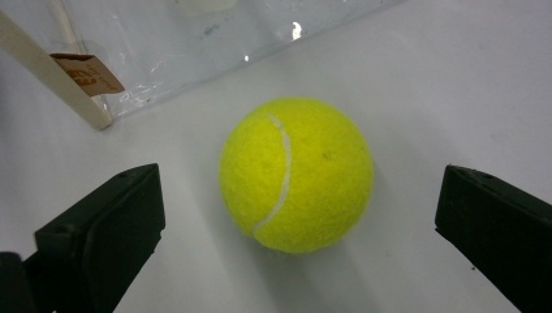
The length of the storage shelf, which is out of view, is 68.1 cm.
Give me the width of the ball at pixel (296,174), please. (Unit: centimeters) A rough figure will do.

To fit around the ball at pixel (296,174), the fingers should spread 6 cm.

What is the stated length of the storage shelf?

68.1 cm

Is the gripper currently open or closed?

The gripper is open.

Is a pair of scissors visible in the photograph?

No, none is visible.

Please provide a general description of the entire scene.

A yellow-green tennis ball with a pale seam rests on a white surface, with a dark gripper jaw on either side of it. Behind it lies a clear plastic sheet or bag, and a pale stick-like object with a brown tag is at the upper left.

